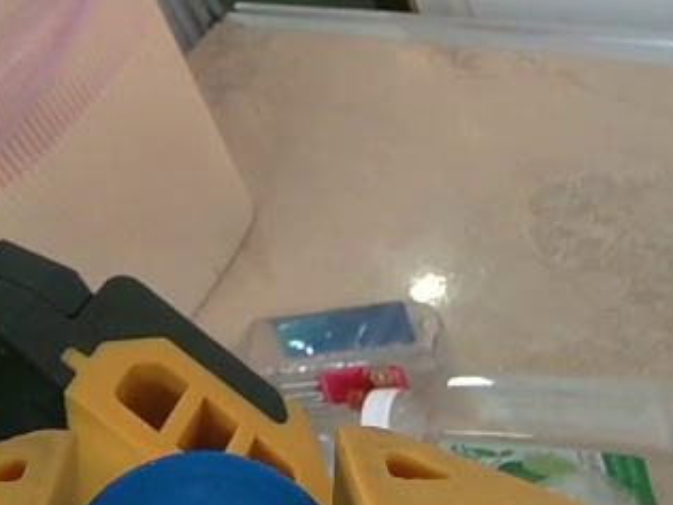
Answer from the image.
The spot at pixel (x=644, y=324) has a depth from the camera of 51.7 centimetres.
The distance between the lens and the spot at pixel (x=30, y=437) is 8.6 centimetres.
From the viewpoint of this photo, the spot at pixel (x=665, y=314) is 51.7 centimetres away.
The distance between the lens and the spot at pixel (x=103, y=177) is 52.5 centimetres.
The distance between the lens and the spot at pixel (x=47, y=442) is 8.5 centimetres.
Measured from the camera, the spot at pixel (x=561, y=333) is 53.0 centimetres away.
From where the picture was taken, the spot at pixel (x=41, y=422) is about 13.9 centimetres away.
